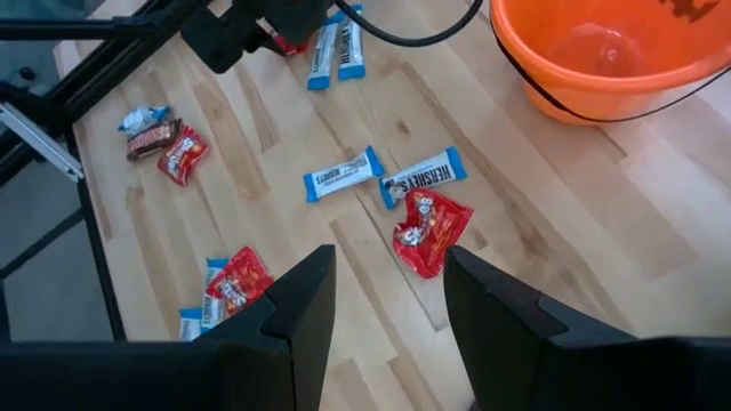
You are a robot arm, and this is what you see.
<question>Along the approach vector, what's the offset from the TCP to the red packet near <432, 227>? [inches] Format: JSON</question>
<answer>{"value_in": 9.1}</answer>
<question>How far is the red packet near <432, 227> laterally from where the fingertips are? [inches] Format: JSON Use signs: + is left.</question>
<answer>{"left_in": -2.2}</answer>
